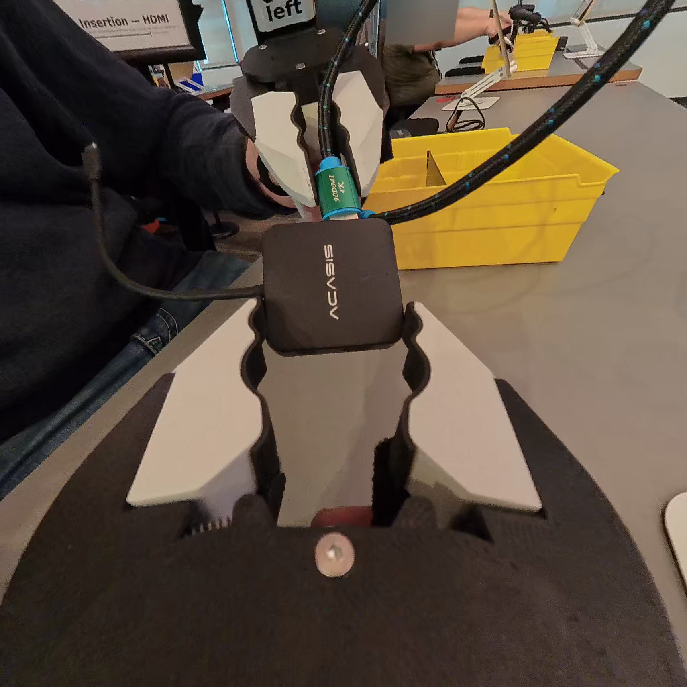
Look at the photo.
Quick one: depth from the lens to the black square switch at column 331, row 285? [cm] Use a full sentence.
Along the camera's viewing axis, the black square switch at column 331, row 285 is 14.2 cm out.
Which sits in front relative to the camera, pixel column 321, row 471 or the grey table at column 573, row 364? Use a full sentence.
Comparing how far pixel column 321, row 471 and the grey table at column 573, row 364 are from the camera, the nearer is pixel column 321, row 471.
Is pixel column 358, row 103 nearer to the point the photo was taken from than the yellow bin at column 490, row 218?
Yep.
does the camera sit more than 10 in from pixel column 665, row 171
Yep.
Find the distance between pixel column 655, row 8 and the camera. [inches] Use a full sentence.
Pixel column 655, row 8 has a depth from the camera of 3.5 in.
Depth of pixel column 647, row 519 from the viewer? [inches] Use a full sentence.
Pixel column 647, row 519 appears at a camera distance of 7.6 in.
